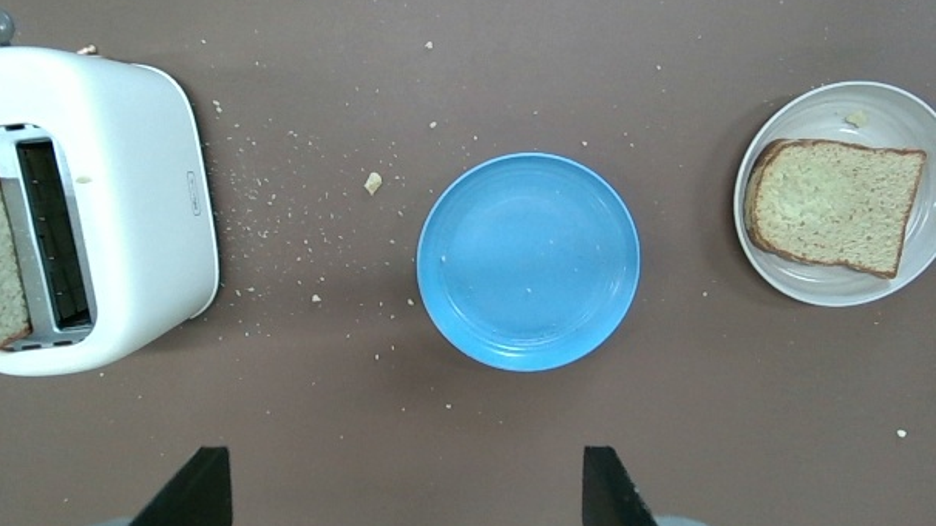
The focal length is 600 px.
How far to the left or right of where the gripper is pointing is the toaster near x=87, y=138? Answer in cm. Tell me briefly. Around 22.2 centimeters left.
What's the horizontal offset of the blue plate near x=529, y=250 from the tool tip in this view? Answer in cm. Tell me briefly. That's 8.4 centimeters right.
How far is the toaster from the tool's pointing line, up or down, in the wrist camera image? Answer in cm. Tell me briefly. Shift 10.4 centimeters up to line up.
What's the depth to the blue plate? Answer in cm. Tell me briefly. Its depth is about 54.6 centimeters.
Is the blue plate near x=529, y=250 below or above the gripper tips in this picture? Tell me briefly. In the picture, the blue plate near x=529, y=250 is above the gripper tips.
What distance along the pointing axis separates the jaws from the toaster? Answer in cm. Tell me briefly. 22.7 centimeters forward.
